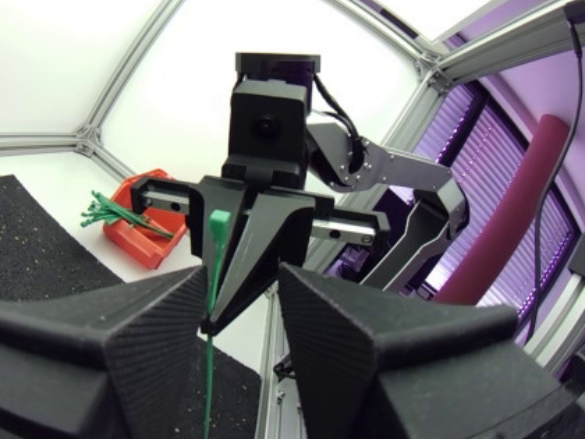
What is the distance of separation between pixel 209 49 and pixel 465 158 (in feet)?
8.067

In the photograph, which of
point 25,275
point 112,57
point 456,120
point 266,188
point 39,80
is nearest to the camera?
point 266,188

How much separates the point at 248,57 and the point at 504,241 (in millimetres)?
2244

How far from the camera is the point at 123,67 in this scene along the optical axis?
0.705 m

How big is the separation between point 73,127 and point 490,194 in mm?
3070

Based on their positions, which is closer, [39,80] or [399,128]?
[39,80]

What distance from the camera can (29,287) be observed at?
0.294m

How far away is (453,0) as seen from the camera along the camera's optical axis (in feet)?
1.552

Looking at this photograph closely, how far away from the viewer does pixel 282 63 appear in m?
0.216

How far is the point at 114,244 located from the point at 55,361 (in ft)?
1.932

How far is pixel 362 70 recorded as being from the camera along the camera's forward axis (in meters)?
0.760

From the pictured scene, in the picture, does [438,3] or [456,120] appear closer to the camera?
[438,3]

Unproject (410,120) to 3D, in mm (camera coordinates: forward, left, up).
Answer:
(771, -320, 251)

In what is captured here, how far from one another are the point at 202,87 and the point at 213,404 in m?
0.731

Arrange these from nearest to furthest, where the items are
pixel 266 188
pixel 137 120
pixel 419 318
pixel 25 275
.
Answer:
pixel 419 318, pixel 266 188, pixel 25 275, pixel 137 120

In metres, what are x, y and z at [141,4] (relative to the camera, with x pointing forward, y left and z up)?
(0.605, 0.372, 0.550)

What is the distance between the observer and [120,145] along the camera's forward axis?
0.784m

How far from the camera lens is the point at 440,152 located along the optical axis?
2410mm

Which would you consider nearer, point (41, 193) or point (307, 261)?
point (41, 193)

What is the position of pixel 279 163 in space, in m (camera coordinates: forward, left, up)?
(0.189, 0.008, 0.034)

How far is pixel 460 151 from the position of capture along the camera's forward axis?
7.968 ft

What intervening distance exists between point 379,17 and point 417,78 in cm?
19.5

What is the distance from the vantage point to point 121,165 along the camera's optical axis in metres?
0.780
